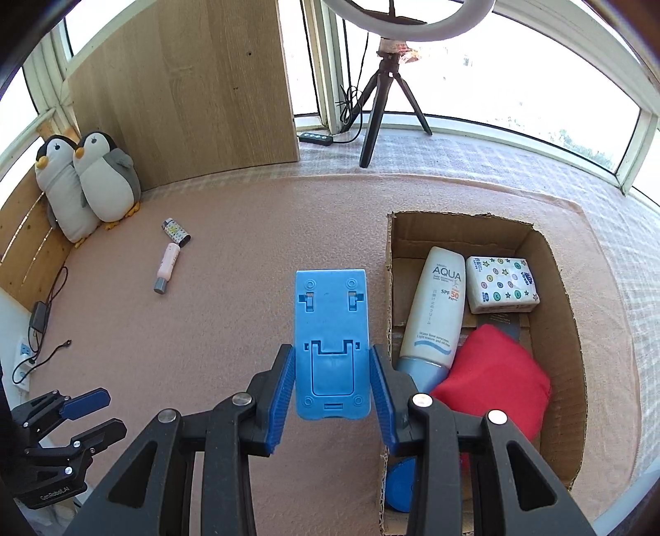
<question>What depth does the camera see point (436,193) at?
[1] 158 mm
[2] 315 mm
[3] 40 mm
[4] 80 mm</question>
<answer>[2] 315 mm</answer>
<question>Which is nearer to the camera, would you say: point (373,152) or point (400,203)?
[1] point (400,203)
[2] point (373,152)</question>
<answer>[1] point (400,203)</answer>
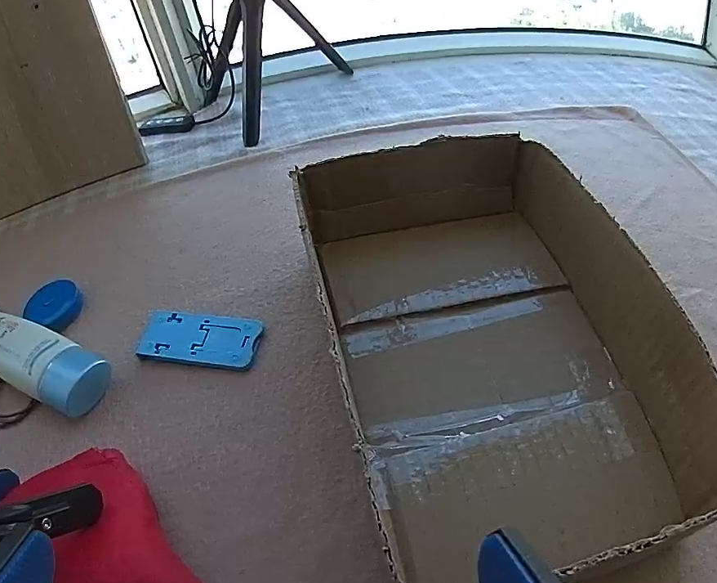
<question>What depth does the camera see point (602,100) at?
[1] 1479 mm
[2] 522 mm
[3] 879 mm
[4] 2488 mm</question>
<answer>[2] 522 mm</answer>
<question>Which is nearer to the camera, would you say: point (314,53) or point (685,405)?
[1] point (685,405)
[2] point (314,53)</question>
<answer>[1] point (685,405)</answer>
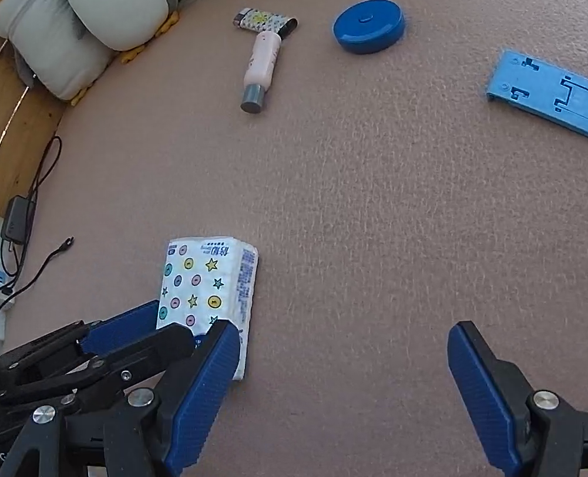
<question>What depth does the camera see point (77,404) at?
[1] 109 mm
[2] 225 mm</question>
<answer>[1] 109 mm</answer>
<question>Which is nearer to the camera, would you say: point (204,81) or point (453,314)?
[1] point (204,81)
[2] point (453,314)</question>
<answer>[2] point (453,314)</answer>
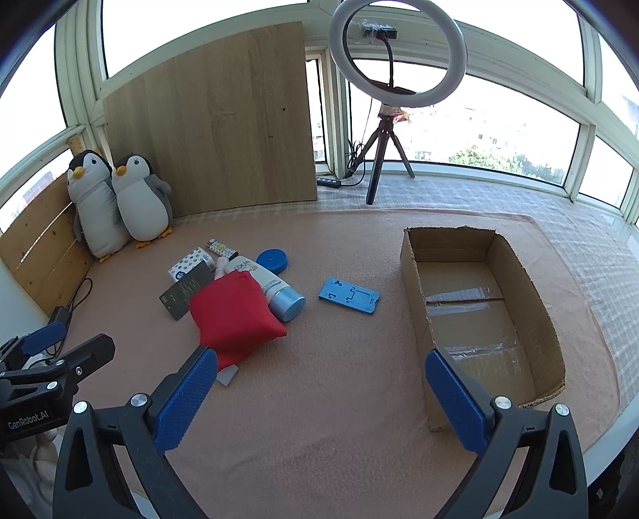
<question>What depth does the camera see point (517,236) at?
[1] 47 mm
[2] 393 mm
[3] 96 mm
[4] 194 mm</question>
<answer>[2] 393 mm</answer>
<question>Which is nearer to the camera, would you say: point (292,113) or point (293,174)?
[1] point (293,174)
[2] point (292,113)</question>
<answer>[2] point (292,113)</answer>
